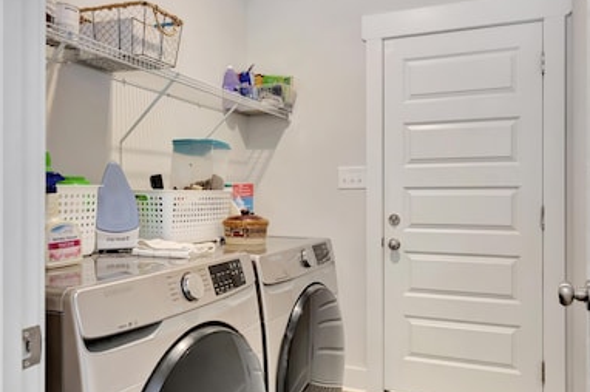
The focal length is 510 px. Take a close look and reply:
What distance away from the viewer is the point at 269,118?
2936 mm

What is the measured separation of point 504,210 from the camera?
2.55 meters

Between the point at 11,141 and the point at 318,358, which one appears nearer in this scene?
the point at 11,141

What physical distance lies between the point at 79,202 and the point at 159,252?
26 centimetres

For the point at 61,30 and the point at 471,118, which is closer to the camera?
the point at 61,30

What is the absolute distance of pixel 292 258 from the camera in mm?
1641

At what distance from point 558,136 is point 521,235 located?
0.49 metres

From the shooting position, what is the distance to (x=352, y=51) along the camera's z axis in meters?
2.78

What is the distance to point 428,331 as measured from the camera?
2.67 meters

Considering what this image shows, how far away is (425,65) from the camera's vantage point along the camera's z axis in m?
2.65

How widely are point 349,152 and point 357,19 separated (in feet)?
2.33

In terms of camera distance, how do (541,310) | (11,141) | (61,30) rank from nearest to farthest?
(11,141) → (61,30) → (541,310)

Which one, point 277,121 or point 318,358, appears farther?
point 277,121

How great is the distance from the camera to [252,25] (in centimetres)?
301

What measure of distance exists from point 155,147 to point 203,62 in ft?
2.00

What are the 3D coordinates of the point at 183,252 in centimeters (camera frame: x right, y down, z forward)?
(-32, 16, 142)

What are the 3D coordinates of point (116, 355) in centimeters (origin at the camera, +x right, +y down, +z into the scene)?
(-32, 29, 91)

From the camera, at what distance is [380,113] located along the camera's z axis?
2.71 meters

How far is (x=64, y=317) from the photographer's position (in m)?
0.85

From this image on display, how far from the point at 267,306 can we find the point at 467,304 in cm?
152

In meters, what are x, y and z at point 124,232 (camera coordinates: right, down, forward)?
(-0.51, 0.11, 1.50)

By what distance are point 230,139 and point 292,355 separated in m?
1.56

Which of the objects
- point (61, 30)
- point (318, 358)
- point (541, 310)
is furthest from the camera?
point (541, 310)
